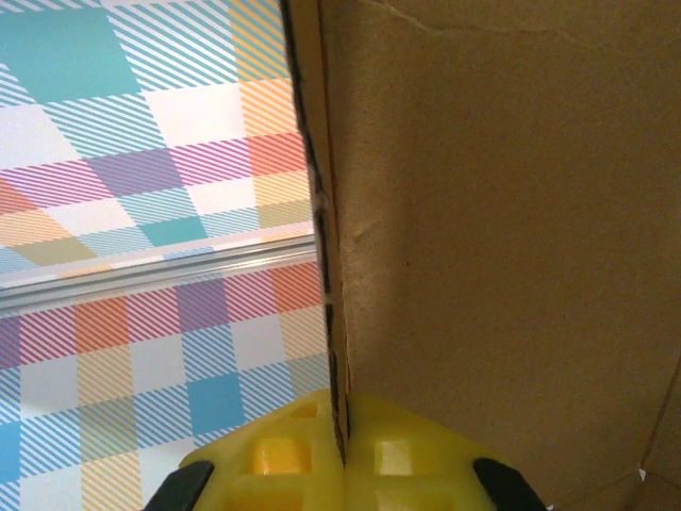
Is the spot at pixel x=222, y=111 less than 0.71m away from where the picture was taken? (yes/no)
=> yes
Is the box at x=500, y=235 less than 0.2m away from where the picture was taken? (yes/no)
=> yes
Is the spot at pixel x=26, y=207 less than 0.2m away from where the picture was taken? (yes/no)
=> no
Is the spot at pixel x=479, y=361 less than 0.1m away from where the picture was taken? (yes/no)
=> no
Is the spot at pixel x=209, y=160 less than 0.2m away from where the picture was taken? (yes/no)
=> no
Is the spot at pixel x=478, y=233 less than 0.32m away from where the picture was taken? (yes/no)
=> yes
